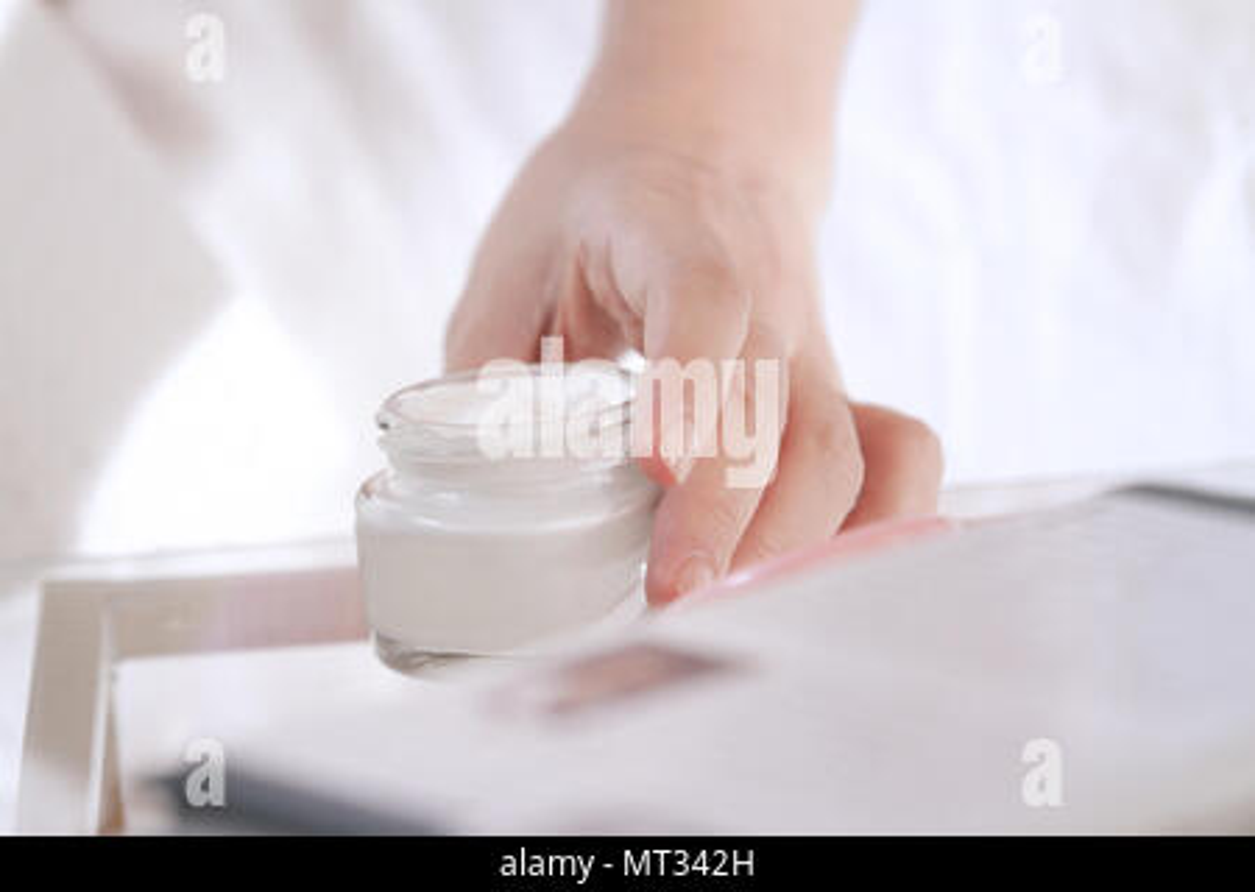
Q: I need to know which is nearer the camera, the cream jar near (503,511) or the surface at (779,268).
A: The cream jar near (503,511).
Q: what is distance of the surface at (1052,756) to the camera
In cm, please.
A: Roughly 31.5 cm.
Q: Would you say the surface at (729,213) or the surface at (511,765) is farther from the camera?
A: The surface at (729,213).
